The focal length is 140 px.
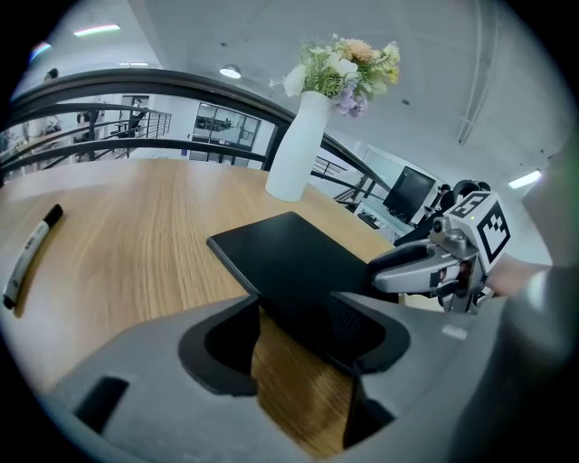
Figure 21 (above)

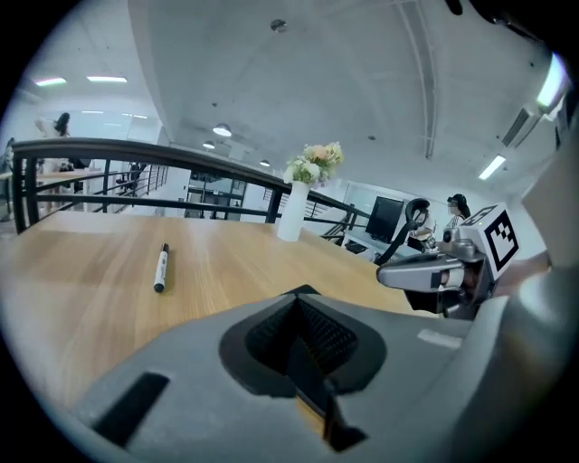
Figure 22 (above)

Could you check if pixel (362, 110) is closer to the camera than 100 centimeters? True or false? false
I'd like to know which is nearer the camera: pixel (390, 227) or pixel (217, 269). pixel (217, 269)
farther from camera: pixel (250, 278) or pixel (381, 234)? pixel (381, 234)
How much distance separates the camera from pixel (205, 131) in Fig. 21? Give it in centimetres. 432.2
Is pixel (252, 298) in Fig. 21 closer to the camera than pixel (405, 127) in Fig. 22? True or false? true
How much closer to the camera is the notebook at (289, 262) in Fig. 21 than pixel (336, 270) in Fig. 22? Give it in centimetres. 28.4
